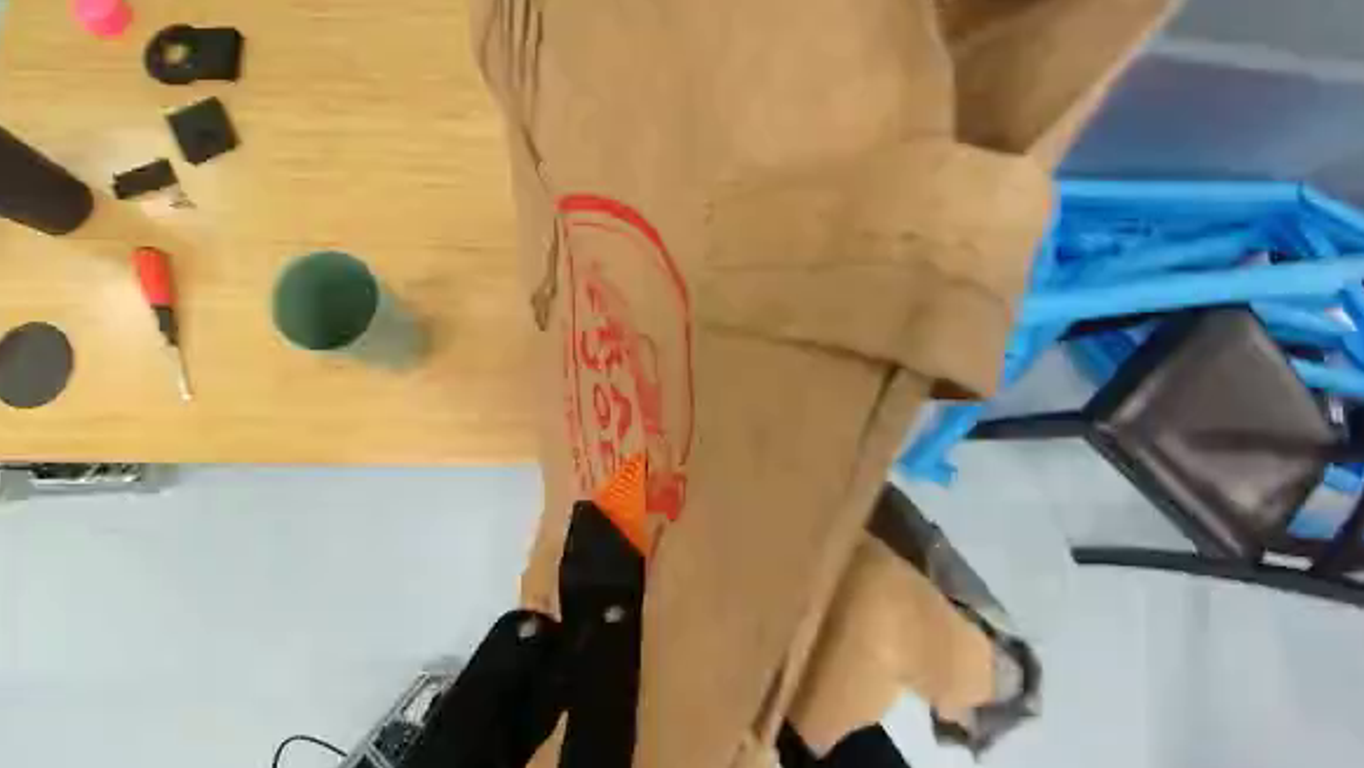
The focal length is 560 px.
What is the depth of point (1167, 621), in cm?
134.6
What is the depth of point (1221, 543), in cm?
96.6
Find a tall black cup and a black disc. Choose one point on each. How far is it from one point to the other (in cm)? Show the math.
Tall black cup: at (36, 186), depth ≈ 54.9 cm
Black disc: at (31, 362), depth ≈ 59.1 cm
Difference in the image plane ≈ 18.3 cm
Depth difference = 59.1 - 54.9 = 4.2 cm
Total distance = sqrt(difference in the image plane^2 + depth difference^2) = sqrt(18.3^2 + 4.2^2) = 18.8 cm
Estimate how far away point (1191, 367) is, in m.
1.005
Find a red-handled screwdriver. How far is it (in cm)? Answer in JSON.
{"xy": [151, 264], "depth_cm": 59.3}
